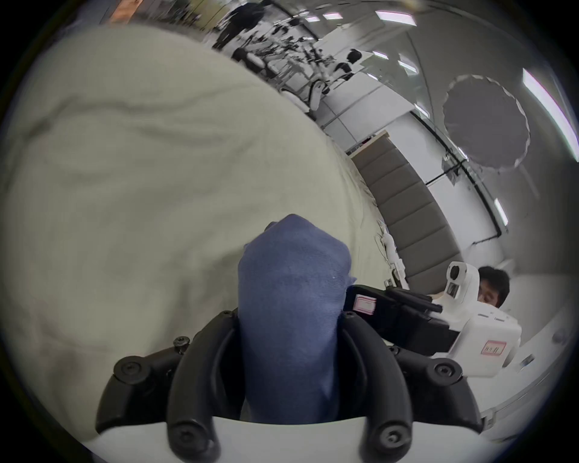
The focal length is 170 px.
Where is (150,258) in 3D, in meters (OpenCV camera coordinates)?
(-0.095, 0.018, 0.091)

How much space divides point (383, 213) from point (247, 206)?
1002 millimetres

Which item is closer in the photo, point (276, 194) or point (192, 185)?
point (192, 185)

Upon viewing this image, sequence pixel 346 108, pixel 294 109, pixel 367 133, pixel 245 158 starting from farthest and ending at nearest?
pixel 346 108 → pixel 367 133 → pixel 294 109 → pixel 245 158

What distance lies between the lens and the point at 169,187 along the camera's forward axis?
4.79 inches

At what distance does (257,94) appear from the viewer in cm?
41.6

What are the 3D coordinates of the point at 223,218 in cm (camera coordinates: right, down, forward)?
(-6.2, -1.3, 15.3)

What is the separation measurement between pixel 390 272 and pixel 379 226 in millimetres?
254

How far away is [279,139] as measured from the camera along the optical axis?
1.125 ft

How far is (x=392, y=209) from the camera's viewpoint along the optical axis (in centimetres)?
92.0

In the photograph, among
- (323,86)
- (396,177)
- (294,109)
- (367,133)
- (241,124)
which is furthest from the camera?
(367,133)

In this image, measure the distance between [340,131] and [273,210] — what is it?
131.04 inches

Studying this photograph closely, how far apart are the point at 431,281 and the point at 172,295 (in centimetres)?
103.8

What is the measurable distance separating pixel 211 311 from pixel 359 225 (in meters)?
0.463

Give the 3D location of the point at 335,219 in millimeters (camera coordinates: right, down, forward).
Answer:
(96, -28, 352)

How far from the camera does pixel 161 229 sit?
105mm

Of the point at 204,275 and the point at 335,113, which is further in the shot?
the point at 335,113

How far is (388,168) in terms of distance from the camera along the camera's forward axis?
976mm

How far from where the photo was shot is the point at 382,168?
100.8 cm

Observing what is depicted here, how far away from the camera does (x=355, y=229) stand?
16.98 inches

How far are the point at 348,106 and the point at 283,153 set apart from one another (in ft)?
11.715

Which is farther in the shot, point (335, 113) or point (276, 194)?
point (335, 113)

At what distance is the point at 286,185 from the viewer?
0.880ft
